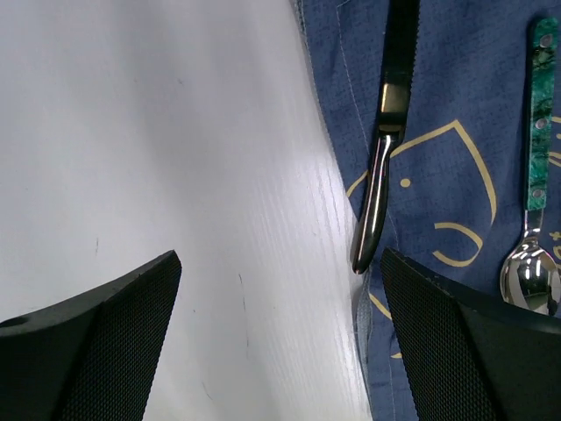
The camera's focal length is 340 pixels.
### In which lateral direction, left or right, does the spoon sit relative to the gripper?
Right.

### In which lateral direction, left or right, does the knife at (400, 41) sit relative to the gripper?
Right.

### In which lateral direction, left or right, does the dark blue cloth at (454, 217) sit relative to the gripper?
Right.

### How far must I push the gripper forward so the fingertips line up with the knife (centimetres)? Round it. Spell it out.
Twelve centimetres.

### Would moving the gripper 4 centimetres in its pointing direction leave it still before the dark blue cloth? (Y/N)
Y.

